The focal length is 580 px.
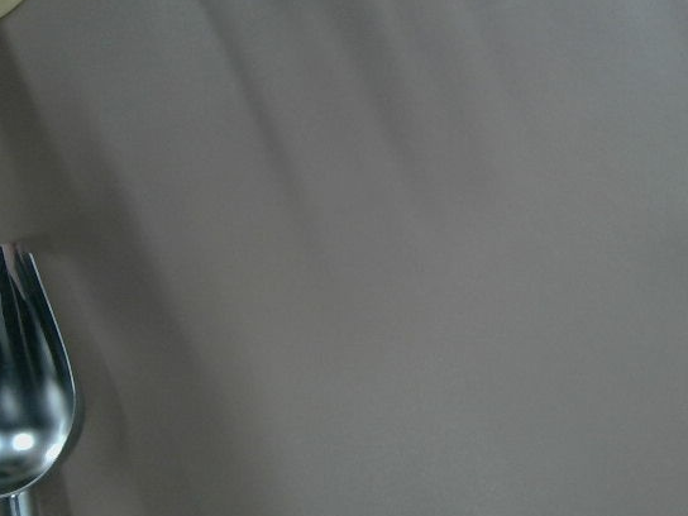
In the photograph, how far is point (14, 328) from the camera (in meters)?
0.363

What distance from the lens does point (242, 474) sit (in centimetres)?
37.9

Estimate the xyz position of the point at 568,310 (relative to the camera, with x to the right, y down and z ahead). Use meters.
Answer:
(0.143, 0.033, 0.367)

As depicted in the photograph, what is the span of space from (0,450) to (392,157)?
29.3 centimetres

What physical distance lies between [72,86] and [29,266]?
117 mm

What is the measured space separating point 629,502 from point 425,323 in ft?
0.568

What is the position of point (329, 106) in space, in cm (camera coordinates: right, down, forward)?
(-0.9, -9.6, 37.2)

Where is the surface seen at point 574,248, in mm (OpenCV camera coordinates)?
(147, -6, 366)

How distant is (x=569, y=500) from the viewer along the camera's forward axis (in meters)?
0.370

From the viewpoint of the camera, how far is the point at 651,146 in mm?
363

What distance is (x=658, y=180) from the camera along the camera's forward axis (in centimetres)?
36.3

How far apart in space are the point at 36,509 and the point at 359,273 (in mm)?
237

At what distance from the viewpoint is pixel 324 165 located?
373 mm

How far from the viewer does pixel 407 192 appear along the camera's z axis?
0.371 metres

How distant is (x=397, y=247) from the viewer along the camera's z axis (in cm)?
37.2

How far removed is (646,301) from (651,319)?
0.038ft

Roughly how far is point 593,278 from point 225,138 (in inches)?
9.87

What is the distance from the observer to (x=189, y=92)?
14.81 inches
